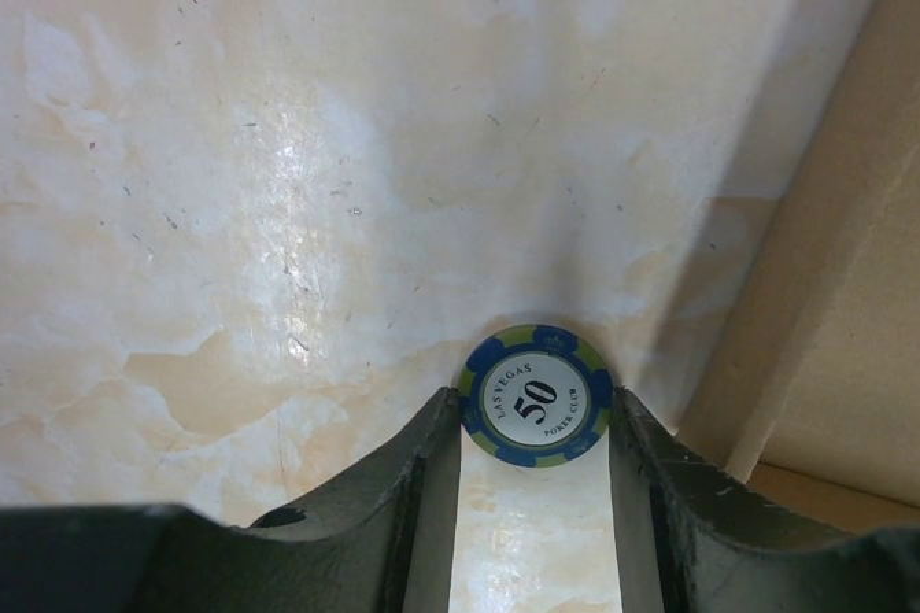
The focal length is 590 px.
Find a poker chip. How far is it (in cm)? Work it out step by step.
Pixel: (536, 377)
Edge pixels: (535, 325), (535, 466)
Size in pixels = 466 - 325 = 141 px
Physical size: about 3.7 cm
Depth = focal length * physical size / size in pixels = 590 * 3.7 / 141 = 15.5 cm
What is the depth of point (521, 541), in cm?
17.0
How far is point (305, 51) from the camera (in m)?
0.124
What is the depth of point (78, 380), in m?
0.156
